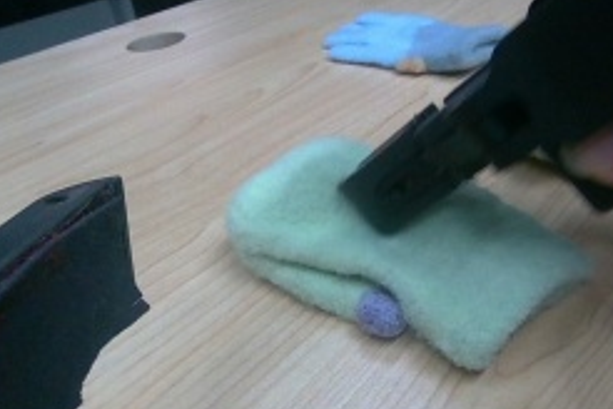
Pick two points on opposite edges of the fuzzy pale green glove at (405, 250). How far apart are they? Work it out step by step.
Physical span ≈ 10.5 cm
Edges: (253, 180), (535, 311)
Span in the image = √((535 - 253)² + (311 - 180)²) = 311 px
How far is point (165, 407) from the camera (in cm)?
15.4
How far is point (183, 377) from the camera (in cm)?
16.2
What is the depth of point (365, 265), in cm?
17.0
